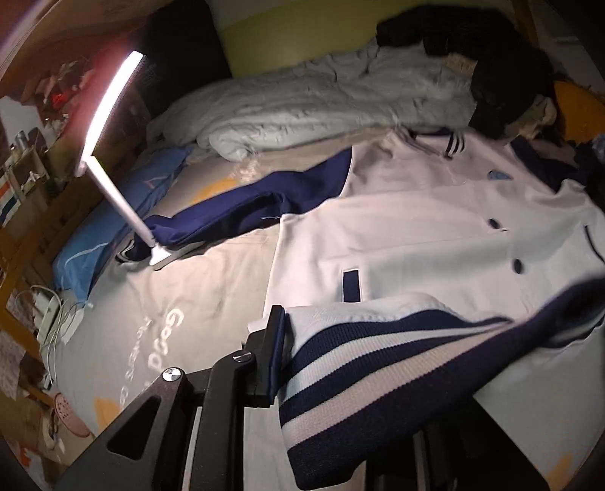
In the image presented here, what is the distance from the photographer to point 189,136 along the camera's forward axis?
2.404ft

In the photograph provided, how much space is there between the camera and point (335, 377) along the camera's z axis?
75 millimetres

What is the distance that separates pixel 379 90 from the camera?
614mm

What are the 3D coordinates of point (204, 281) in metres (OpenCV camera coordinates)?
(-0.141, 0.044, 0.321)

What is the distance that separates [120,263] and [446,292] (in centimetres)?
62.9

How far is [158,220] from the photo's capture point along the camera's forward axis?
44.3 centimetres

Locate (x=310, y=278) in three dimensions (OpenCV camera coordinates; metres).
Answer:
(0.012, 0.032, 0.270)

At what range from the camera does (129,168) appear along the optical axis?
0.845m

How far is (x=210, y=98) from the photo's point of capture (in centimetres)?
67.3

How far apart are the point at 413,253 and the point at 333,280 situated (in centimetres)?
9.5

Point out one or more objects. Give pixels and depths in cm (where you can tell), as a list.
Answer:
- crumpled pale quilt [310,102]: 62.5 cm
- black jacket [492,68]
- blue pillow [98,242]
- bed [212,272]: 32.9 cm
- lit white desk lamp [104,111]
- white varsity jacket [435,223]: 27.0 cm

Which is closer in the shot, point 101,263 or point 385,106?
point 101,263

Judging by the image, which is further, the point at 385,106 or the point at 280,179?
the point at 385,106

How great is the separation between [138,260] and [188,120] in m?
0.591

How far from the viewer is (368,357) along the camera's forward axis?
79mm

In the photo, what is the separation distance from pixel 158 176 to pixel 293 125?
19.55 inches

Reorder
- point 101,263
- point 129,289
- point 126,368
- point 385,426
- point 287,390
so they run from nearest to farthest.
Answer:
1. point 385,426
2. point 287,390
3. point 126,368
4. point 129,289
5. point 101,263

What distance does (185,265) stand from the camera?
0.358m
